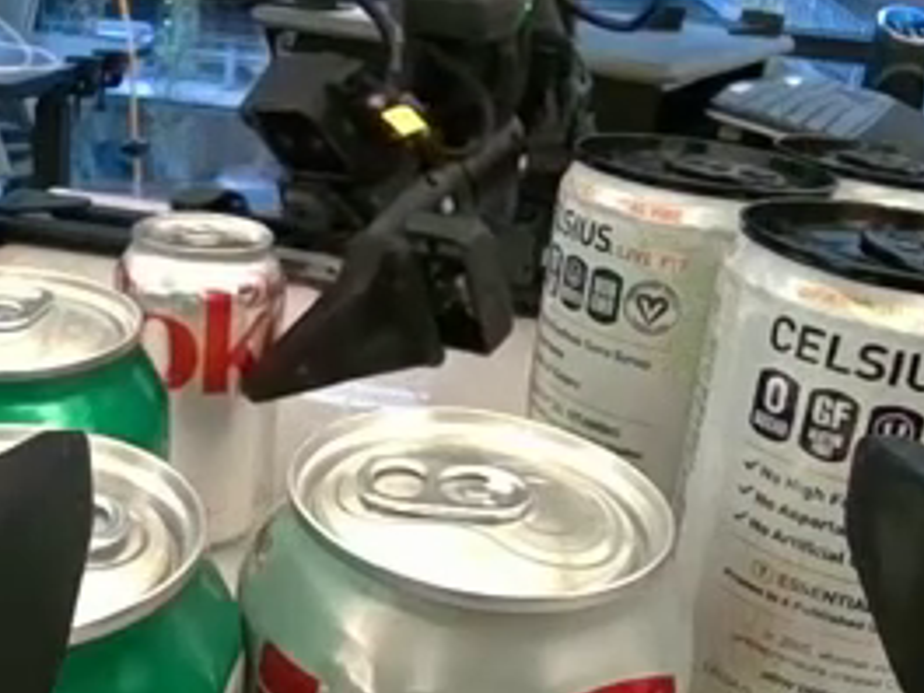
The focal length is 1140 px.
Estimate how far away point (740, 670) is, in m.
0.196
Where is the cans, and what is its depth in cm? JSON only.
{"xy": [467, 596], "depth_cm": 14.1}
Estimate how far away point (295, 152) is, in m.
0.485
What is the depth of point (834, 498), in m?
0.178
